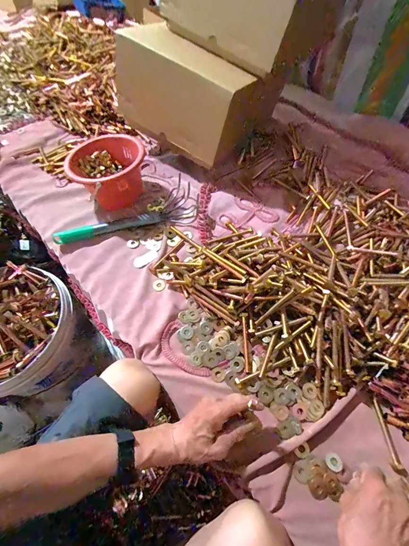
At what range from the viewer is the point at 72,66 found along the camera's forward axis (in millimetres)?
936

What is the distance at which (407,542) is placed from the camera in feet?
0.98

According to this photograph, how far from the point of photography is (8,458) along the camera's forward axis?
30.6 centimetres

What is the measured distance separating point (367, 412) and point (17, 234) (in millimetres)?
1090

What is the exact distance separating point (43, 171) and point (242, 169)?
21.15 inches

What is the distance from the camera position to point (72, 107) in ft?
2.64

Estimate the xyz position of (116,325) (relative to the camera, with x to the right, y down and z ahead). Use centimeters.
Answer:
(-17.1, 10.3, 51.9)

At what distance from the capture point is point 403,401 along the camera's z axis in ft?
1.37

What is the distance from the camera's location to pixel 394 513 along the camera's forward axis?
31.2cm

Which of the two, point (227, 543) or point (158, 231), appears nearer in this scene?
point (227, 543)

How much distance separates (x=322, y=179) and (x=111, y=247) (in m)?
0.57

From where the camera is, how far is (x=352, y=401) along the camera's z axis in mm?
439

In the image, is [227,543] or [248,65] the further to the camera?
[248,65]

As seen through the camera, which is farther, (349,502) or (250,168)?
(250,168)

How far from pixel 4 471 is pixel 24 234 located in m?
0.83

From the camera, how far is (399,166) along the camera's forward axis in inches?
30.21

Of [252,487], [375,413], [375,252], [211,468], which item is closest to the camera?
[252,487]

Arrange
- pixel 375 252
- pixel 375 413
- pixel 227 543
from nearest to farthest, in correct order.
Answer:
pixel 227 543
pixel 375 413
pixel 375 252

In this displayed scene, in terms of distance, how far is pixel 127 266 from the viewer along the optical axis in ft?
1.90

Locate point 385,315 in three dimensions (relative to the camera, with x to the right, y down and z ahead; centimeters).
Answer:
(31.7, 7.5, 46.5)

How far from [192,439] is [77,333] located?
49.1 centimetres

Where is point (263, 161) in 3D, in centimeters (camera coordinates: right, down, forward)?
(16.0, -30.3, 72.2)

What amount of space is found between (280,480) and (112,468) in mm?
242
